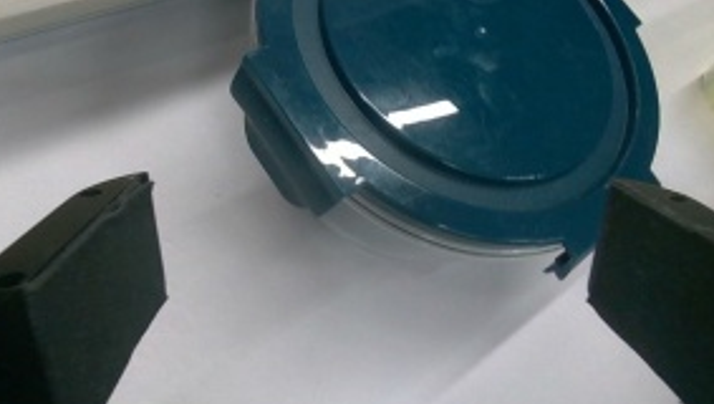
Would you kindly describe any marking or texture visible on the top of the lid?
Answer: The lid has a raised circular rim and a glossy surface with bright reflections.
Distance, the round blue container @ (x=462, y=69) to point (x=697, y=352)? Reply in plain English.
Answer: Close to 0.118 meters.
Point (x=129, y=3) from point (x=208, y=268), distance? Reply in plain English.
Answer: It comes to 0.114 meters.
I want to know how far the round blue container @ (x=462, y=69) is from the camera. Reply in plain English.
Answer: 0.178 meters.
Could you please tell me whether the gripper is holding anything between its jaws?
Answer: No, the gripper's jaws are open and not holding anything.
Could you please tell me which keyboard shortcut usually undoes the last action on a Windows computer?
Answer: Ctrl + Z
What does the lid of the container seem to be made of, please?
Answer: Shiny plastic
